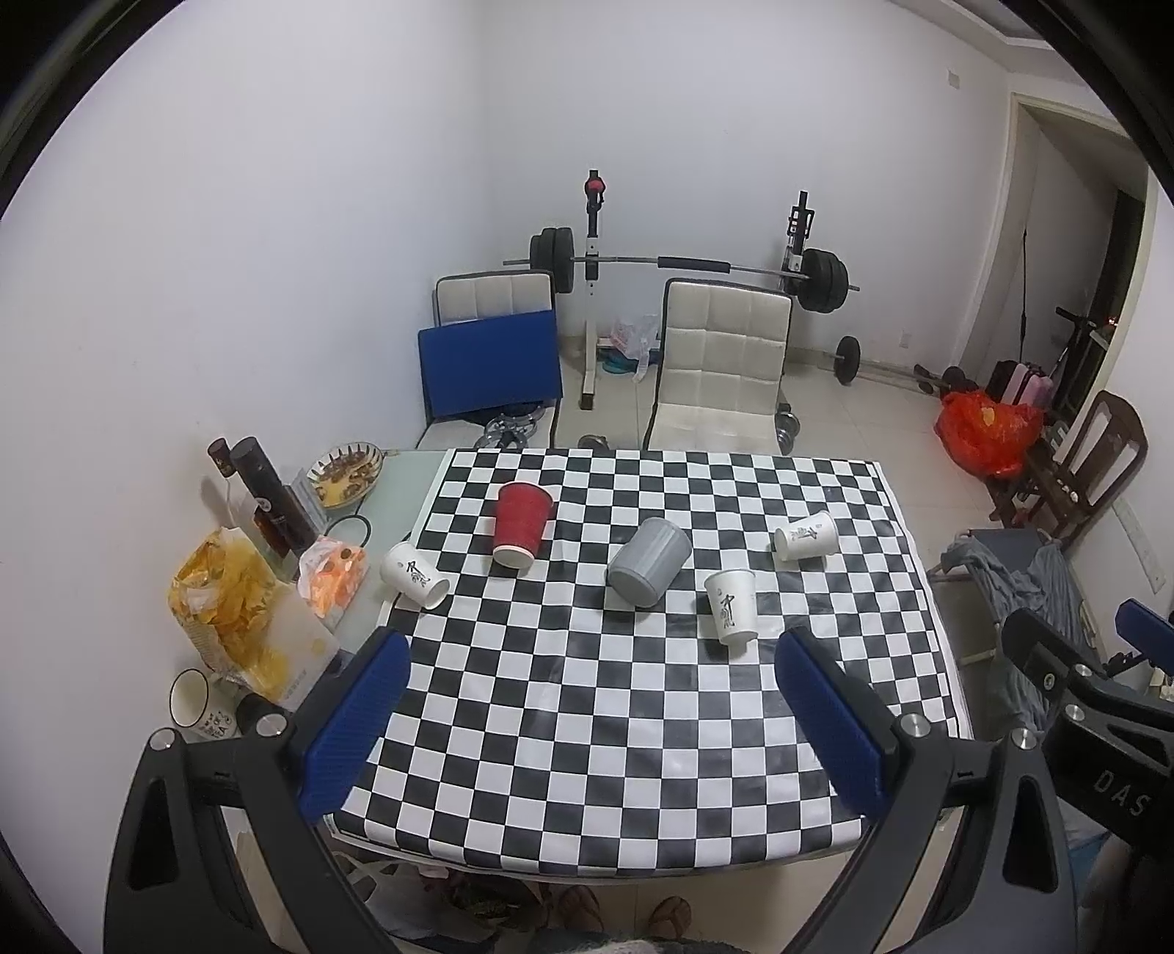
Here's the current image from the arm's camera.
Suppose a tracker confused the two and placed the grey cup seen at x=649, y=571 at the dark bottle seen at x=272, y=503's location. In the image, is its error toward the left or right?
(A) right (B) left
B
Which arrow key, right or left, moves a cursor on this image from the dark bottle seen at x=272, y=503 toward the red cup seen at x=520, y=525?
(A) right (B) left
A
